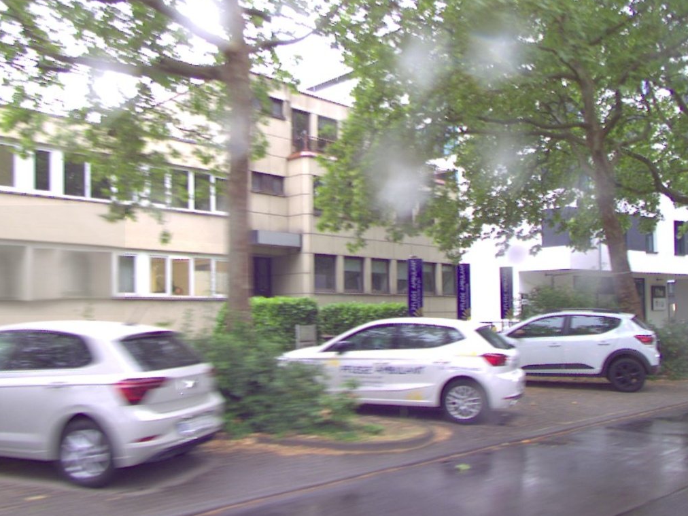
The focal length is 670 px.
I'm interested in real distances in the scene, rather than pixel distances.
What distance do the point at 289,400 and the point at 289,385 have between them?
579mm

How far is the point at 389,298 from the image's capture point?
27976 millimetres

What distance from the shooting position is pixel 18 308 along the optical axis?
1782 centimetres

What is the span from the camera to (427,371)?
32.0 ft

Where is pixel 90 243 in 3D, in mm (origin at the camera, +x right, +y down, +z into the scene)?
(-7553, -429, 19542)

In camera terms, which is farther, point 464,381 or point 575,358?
point 575,358

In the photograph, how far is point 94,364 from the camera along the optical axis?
5928 mm

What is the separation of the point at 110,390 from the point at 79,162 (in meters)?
8.99

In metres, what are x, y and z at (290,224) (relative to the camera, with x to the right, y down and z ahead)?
(-2.06, -1.20, 25.43)

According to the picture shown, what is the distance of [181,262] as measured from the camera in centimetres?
2575

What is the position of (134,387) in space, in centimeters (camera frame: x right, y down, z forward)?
(-184, 109, 573)

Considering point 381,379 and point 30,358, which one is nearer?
point 30,358

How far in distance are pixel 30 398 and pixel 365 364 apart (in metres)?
5.21

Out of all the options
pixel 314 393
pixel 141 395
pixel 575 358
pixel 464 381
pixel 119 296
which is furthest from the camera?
pixel 119 296

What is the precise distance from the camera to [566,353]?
13.8 m

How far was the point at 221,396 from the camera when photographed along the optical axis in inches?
280

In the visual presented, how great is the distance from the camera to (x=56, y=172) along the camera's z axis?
749 inches

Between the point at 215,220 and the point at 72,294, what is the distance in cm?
559

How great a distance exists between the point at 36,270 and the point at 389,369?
1289 centimetres

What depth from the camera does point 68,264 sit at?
1934 cm

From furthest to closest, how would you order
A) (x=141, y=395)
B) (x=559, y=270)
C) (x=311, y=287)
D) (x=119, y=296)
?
1. (x=559, y=270)
2. (x=311, y=287)
3. (x=119, y=296)
4. (x=141, y=395)

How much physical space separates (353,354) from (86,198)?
41.1 feet

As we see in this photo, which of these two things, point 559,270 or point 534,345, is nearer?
point 534,345
